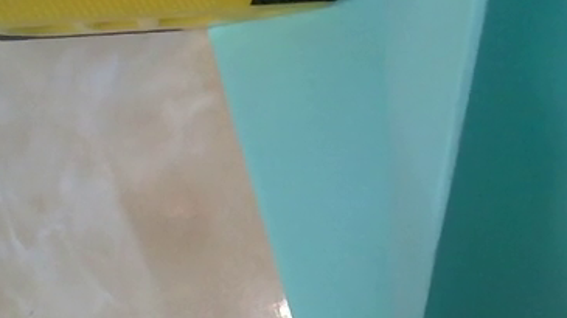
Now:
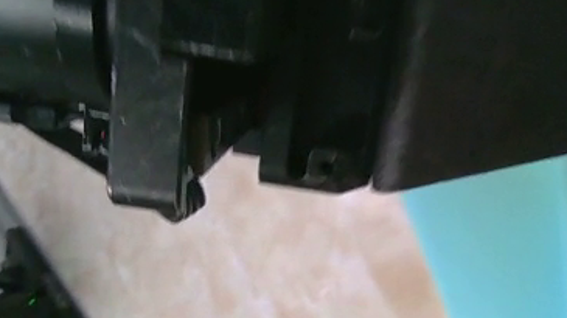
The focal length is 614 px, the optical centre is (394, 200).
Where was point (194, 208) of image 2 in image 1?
moved
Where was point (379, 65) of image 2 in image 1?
out of view
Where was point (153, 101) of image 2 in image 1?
out of view
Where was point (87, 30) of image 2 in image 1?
out of view
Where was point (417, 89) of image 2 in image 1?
out of view
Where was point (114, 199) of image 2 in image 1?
moved
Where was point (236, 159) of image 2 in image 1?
out of view
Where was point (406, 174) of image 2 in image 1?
moved
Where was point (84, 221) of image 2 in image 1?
out of view
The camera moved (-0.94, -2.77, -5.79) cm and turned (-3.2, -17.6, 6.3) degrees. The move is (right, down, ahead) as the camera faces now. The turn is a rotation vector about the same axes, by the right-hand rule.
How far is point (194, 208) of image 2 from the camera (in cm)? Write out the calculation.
Match in image 1: it moved, so can't triangulate
Estimated depth: about 9.1 cm
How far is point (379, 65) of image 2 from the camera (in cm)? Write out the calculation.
Match in image 1: out of view, so can't triangulate
Estimated depth: about 10.4 cm
